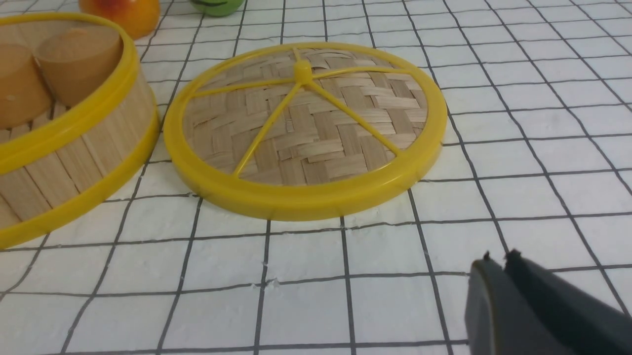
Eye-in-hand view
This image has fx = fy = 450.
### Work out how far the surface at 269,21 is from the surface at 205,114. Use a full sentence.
The Euclidean distance from the surface at 269,21 to the surface at 205,114 measures 221mm.

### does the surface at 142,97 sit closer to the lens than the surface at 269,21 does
Yes.

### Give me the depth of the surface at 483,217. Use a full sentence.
The surface at 483,217 lies at roughly 285mm from the camera.

